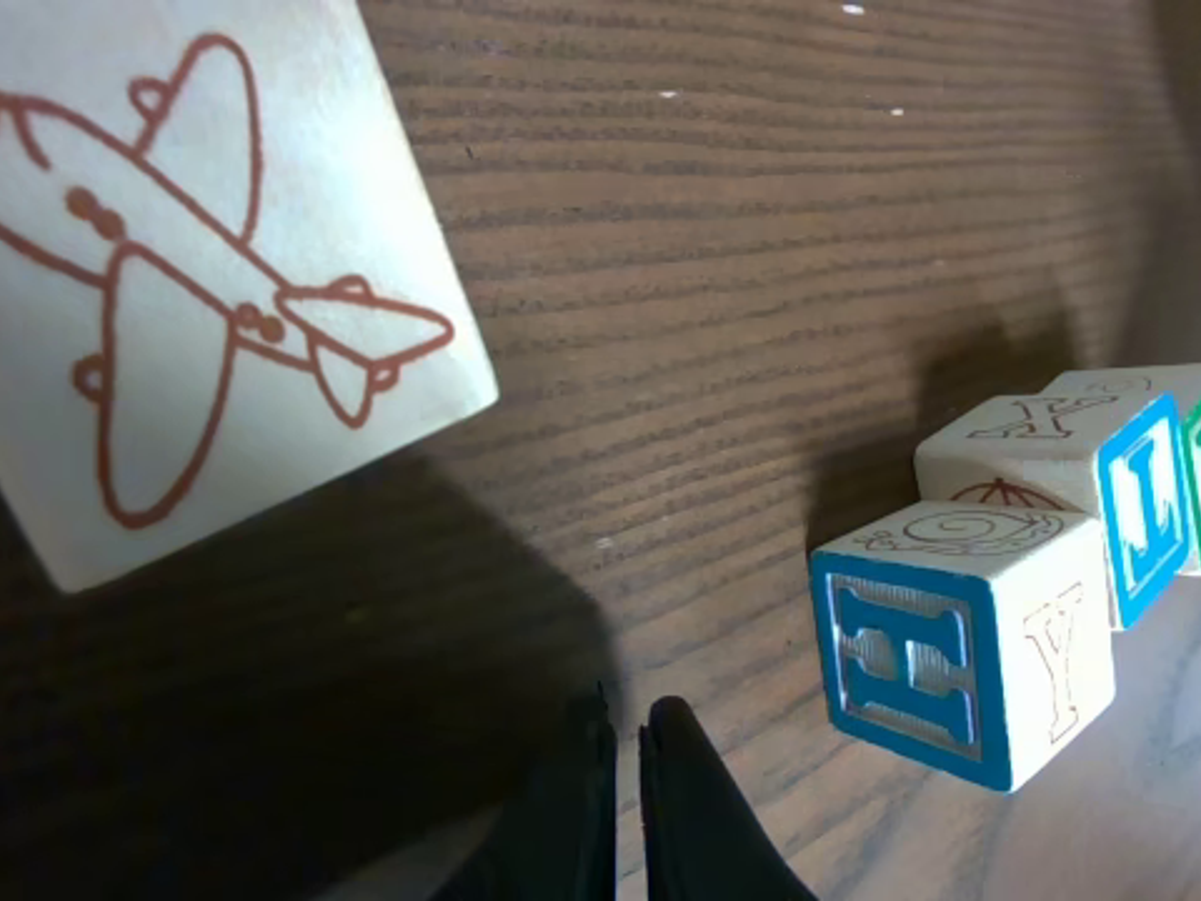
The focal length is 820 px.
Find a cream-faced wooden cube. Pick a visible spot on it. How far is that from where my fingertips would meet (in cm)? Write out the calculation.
Where the fingertips would meet: pixel (620, 738), depth ~ 9.5 cm
Cream-faced wooden cube: pixel (959, 589), depth ~ 10.2 cm
Forward = object depth - fingertip depth = 10.2 - 9.5 = 0.7 cm
Right of the fingertips ~ 4.3 cm
Down from the fingertips ~ -1.6 cm
Straight-line distance = sqrt(forward**2 + right**2 + down**2) = sqrt(0.7**2 + 4.3**2 + (-1.6)**2) = 4.6 cm
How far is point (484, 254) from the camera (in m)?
0.09
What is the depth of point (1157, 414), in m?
0.13
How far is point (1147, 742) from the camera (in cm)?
20.1
